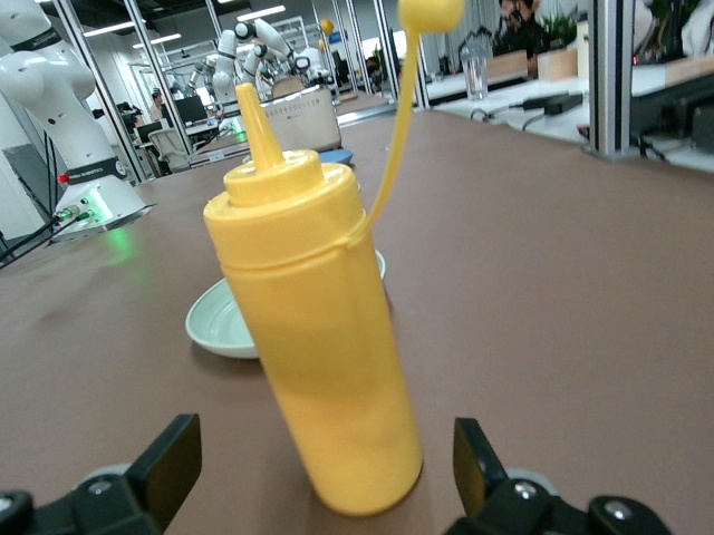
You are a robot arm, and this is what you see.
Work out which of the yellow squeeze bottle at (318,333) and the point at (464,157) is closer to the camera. the yellow squeeze bottle at (318,333)
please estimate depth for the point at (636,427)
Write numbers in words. twenty-two centimetres
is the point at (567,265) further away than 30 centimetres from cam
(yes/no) yes
